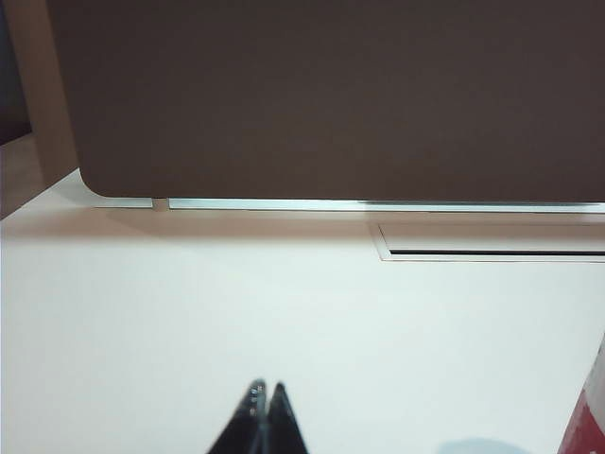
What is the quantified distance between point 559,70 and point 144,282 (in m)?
0.569

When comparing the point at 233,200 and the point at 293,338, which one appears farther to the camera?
the point at 233,200

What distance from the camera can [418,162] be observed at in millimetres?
613

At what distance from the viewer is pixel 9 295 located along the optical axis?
1.419 ft

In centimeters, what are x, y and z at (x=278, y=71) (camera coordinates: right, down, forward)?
(-4.1, -19.8, 54.3)

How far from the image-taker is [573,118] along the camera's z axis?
0.587m

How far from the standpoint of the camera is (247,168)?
2.001 feet

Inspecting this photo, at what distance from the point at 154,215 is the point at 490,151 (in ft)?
1.601

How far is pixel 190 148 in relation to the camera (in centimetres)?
59.2

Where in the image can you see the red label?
(590,416)

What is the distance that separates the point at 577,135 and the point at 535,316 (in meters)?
0.317

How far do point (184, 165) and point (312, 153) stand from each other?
18.0 centimetres

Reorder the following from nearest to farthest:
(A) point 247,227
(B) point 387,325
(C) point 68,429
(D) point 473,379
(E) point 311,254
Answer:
(C) point 68,429 → (D) point 473,379 → (B) point 387,325 → (E) point 311,254 → (A) point 247,227

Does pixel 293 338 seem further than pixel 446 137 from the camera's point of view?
No

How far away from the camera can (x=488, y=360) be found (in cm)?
36.1

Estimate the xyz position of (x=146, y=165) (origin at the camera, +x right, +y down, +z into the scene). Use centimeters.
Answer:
(-22.9, -8.8, 60.3)

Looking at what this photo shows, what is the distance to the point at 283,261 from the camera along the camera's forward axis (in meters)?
0.508

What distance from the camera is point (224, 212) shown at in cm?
64.1
